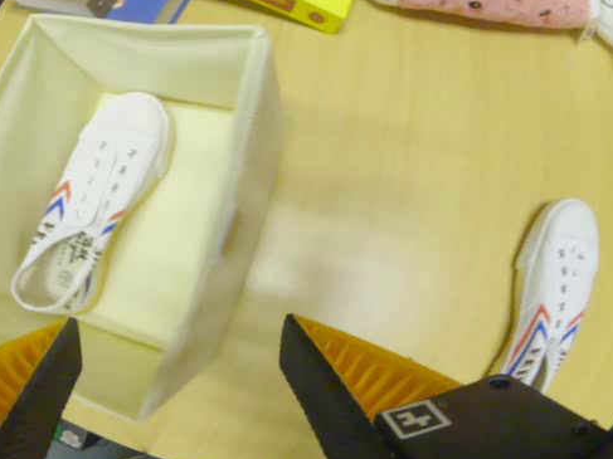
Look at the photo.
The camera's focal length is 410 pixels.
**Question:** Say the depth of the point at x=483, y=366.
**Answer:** The camera sees the point at x=483, y=366 at a depth of 0.347 metres.

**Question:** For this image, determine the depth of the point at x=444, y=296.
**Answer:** Along the camera's viewing axis, the point at x=444, y=296 is 0.358 metres out.

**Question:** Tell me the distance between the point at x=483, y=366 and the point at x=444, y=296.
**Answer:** distance from the point at x=483, y=366 to the point at x=444, y=296 is roughly 0.100 metres

